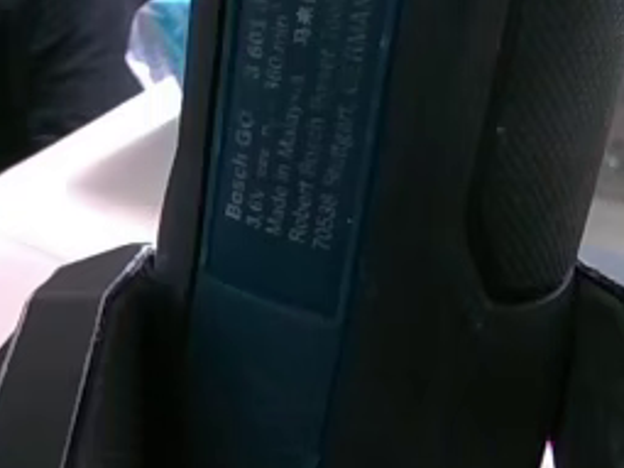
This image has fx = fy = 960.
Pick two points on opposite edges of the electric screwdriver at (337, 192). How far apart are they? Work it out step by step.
Physical size: about 3.2 cm
Opposite edges: (172, 173), (583, 222)
Size in pixels = sqrt((583 - 172)^2 + (222 - 173)^2) = 414 px
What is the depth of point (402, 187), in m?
0.068
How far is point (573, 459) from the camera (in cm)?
8.1
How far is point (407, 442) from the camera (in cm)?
7.5
